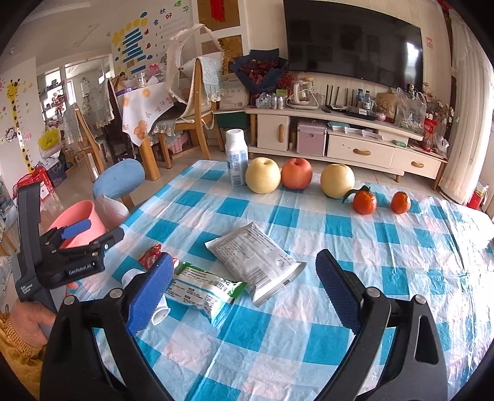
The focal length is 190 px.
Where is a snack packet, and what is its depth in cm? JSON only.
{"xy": [254, 259], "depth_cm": 26.7}
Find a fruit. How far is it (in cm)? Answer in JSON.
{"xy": [297, 170], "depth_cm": 40.5}
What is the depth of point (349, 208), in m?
0.369
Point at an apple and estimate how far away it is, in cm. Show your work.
Pixel: (263, 176)
Opposite edges: (263, 157), (263, 193)
Size in the image = 193 - 157 = 36 px
Real size ≈ 8.1 cm
Distance from the camera = focal length · real size / size in the image = 190 · 8.1 / 36 = 42.8 cm
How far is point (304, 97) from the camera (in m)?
1.214
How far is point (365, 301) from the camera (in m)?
0.062
